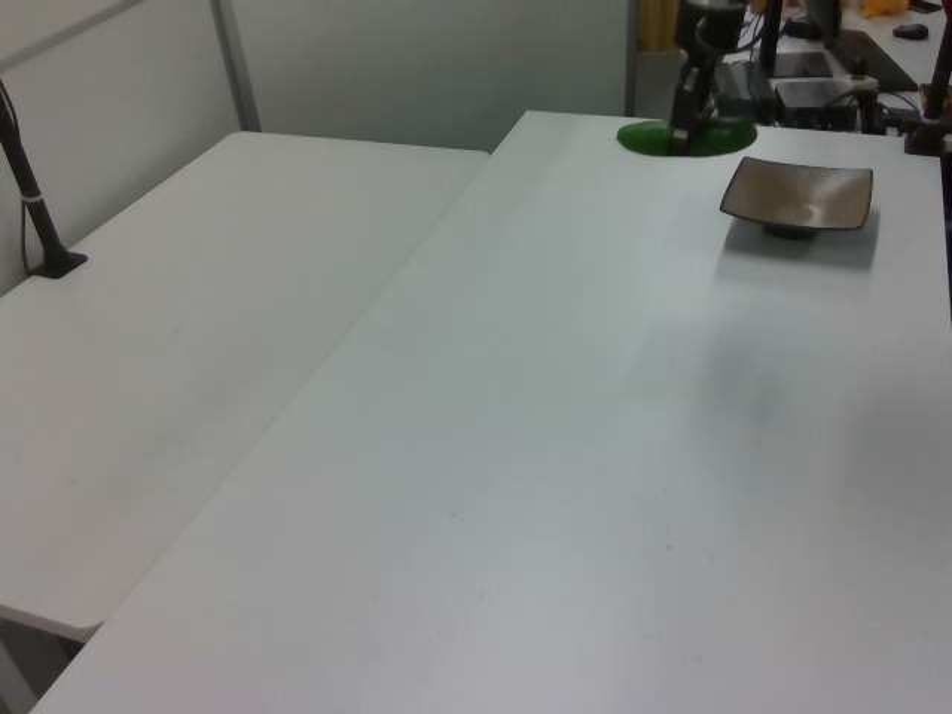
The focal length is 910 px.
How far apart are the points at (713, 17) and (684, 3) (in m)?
0.046
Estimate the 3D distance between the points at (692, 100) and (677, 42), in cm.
6.9
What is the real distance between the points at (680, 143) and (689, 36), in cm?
12.6
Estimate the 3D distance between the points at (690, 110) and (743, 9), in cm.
12.2
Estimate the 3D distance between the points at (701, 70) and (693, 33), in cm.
4.1
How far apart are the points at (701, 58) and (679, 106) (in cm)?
5.6
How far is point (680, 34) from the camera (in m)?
1.016
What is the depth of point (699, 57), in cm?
101.2
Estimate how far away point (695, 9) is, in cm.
100.0
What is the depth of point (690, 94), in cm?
101.0
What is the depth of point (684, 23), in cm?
100.4
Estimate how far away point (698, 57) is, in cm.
101.3
